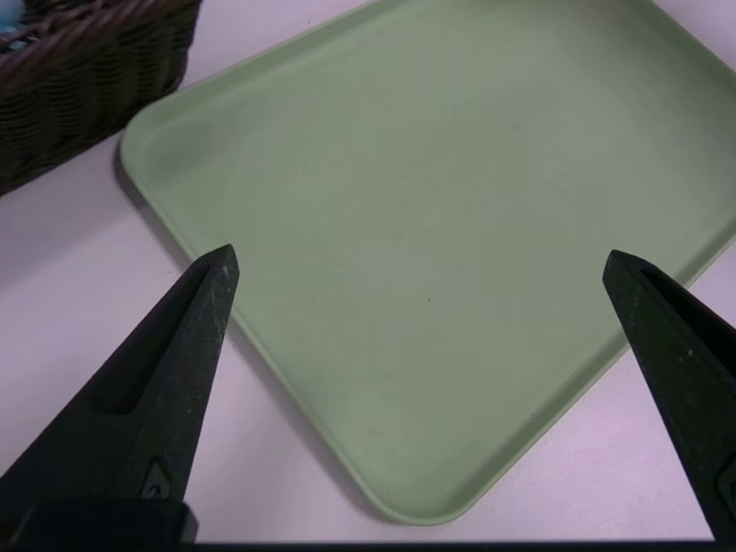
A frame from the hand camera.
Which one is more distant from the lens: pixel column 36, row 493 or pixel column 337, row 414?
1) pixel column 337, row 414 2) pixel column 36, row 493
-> 1
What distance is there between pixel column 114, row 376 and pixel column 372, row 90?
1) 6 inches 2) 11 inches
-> 2
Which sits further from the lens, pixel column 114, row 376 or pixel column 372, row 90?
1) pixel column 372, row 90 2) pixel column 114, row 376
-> 1
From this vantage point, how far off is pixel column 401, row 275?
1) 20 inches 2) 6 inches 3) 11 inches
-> 3
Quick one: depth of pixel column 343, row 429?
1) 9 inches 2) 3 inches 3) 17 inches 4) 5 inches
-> 1
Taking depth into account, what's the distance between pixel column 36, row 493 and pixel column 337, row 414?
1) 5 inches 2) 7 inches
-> 2
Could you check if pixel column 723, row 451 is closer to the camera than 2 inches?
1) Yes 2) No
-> 2
